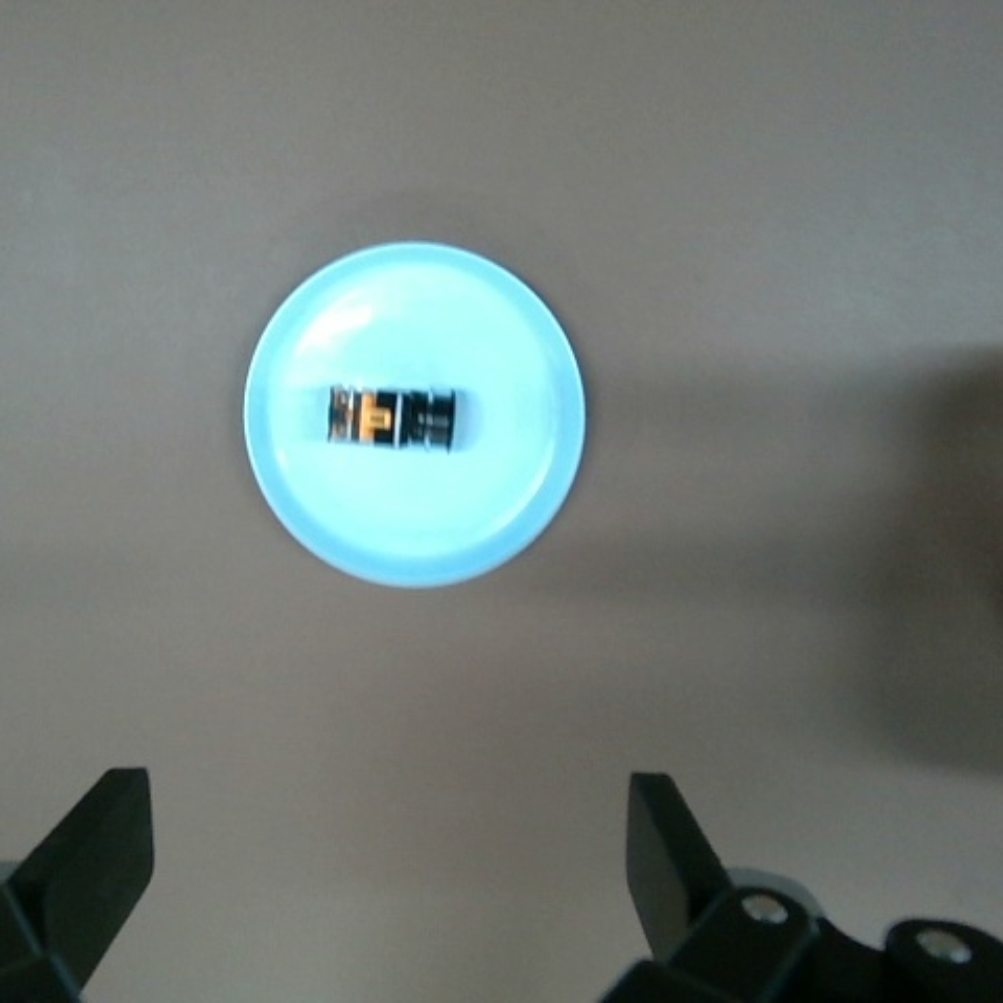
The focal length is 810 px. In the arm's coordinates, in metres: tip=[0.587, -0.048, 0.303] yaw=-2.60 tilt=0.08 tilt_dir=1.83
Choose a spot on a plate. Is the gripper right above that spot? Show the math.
Plate: pixel (416, 525)
Where the gripper would land: (435, 530)
Offset right in the image ≈ -0.010 m
Offset up in the image ≈ 0.003 m
Image right, in the arm's axes = (cos(yaw), sin(yaw)) = (cos(-2.60), sin(-2.60)) = (-0.857, -0.516)
Image up, in the arm's axes = (-sin(yaw), cos(yaw)) = (0.516, -0.857)
Move = offset right · image right + offset up · image up = -0.010 · (-0.857, -0.516) + 0.003 · (0.516, -0.857) = (0.010, 0.003) m
New position = tip + move = (0.587, -0.048) + (0.010, 0.003) = (0.597, -0.045) m
Length of the move = √(0.010² + 0.003²) = 0.010 m
Lined up (within 0.02 m)? 0.010 < 0.02, so yes
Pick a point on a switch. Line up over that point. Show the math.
Switch: pixel (395, 414)
Where the gripper would land: (435, 530)
Offset right in the image ≈ -0.018 m
Offset up in the image ≈ 0.068 m
Image right, in the arm's axes = (cos(yaw), sin(yaw)) = (cos(-2.60), sin(-2.60)) = (-0.857, -0.516)
Image up, in the arm's axes = (-sin(yaw), cos(yaw)) = (0.516, -0.857)
Move = offset right · image right + offset up · image up = -0.018 · (-0.857, -0.516) + 0.068 · (0.516, -0.857) = (0.051, -0.049) m
New position = tip + move = (0.587, -0.048) + (0.051, -0.049) = (0.638, -0.097) m
Length of the move = √(0.051² + (-0.049)²) = 0.071 m
Lined up before moving (within 0.02 m)? 0.071 ≥ 0.02, so no
